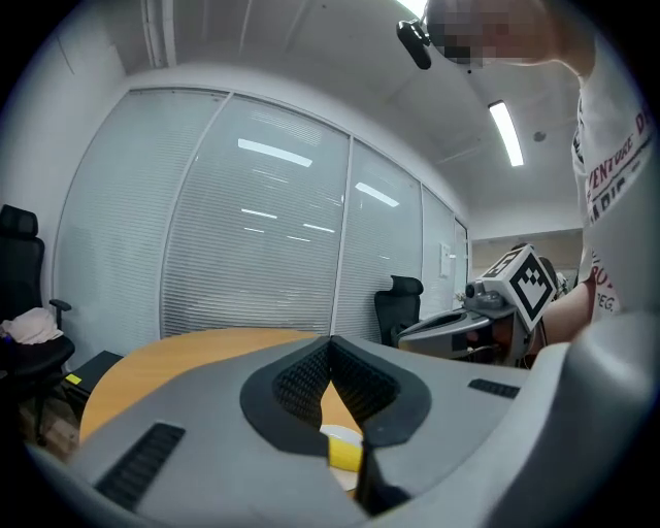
the spot at column 437, row 270 camera distance ... 179.9 cm.
real distance the spot at column 191, row 296 to the spot at column 437, row 270 ... 244.3 cm.
farther one between the spot at column 269, row 295 and the spot at column 390, row 265 ... The spot at column 390, row 265.
additional distance the spot at column 325, row 272 beyond the spot at column 260, row 279 ... 19.1 cm.
distance camera to the spot at column 191, row 296 ... 67.8 cm.
the spot at column 251, row 306–the spot at column 269, row 295 distance ... 12.8 cm.
